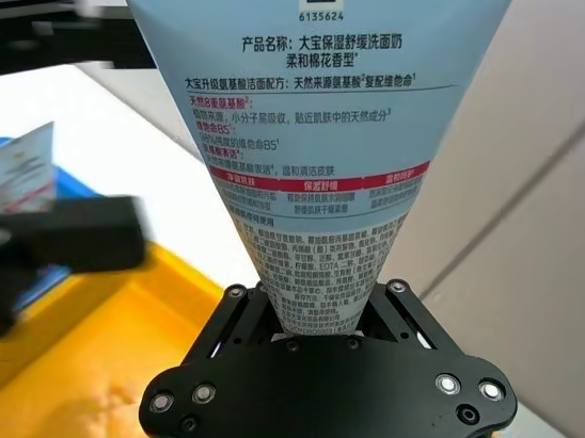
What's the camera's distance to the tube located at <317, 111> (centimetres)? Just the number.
7.2
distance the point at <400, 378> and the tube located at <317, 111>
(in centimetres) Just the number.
7.6
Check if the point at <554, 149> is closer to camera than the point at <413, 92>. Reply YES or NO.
NO
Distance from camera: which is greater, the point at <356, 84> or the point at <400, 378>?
point at <400, 378>
